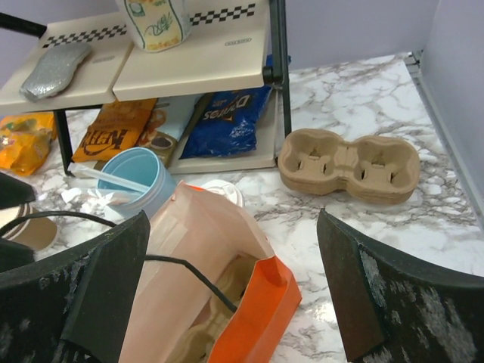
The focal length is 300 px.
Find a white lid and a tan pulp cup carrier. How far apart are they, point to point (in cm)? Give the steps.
White lid: at (228, 187), depth ≈ 46.7 cm
Tan pulp cup carrier: at (376, 168), depth ≈ 50.5 cm
Gap in the image plane ≈ 25.4 cm
Depth gap = 50.5 - 46.7 = 3.8 cm
Total distance = √(gap in the image plane² + depth gap²) = √(25.4² + 3.8²) = 25.7 cm
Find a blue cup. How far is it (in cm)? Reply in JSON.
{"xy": [137, 164], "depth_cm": 51.1}
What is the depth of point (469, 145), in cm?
52.9
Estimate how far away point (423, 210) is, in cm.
49.1
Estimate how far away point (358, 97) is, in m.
0.65
